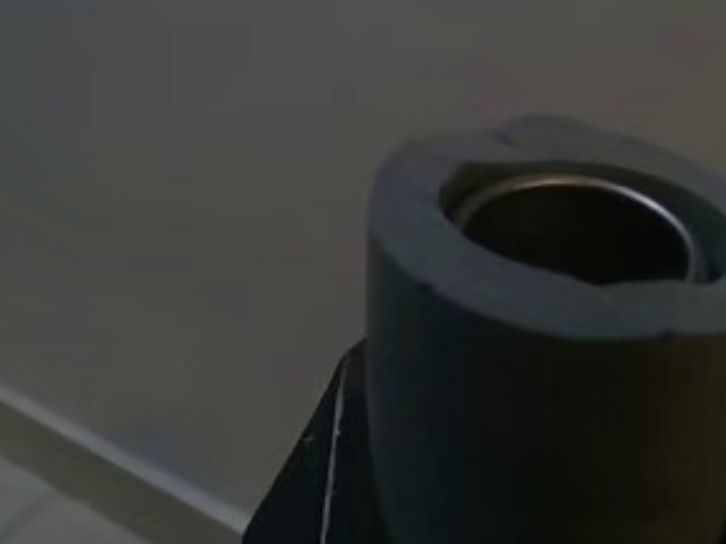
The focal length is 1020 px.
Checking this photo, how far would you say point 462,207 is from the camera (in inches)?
2.81

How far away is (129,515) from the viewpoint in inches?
41.78

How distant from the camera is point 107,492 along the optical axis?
1.064 m

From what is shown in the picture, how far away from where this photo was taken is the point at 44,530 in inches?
43.09

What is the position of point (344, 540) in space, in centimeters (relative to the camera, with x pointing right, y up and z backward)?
(-0.1, -1.7, -7.0)

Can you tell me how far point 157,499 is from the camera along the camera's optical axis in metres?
1.011

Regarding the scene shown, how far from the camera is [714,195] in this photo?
0.237 feet

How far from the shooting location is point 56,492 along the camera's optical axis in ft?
3.699

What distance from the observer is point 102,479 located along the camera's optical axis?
3.462 feet

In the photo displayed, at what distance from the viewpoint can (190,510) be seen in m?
0.989
